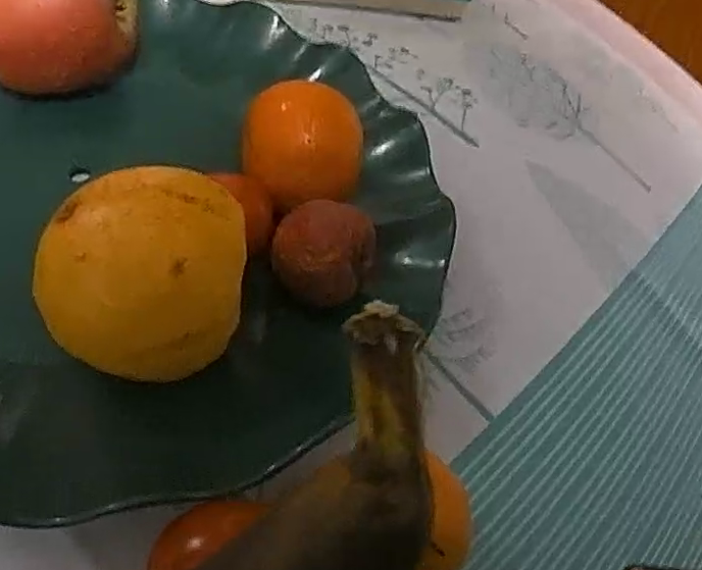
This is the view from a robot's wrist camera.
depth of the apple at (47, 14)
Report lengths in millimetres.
190 millimeters
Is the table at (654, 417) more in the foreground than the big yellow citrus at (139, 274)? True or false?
false
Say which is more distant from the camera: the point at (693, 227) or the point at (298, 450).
the point at (693, 227)
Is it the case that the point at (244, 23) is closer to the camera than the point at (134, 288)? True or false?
false
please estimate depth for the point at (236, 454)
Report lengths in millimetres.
144 millimeters
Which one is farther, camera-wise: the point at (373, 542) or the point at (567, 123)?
the point at (567, 123)
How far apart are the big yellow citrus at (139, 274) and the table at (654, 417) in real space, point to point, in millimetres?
201 millimeters
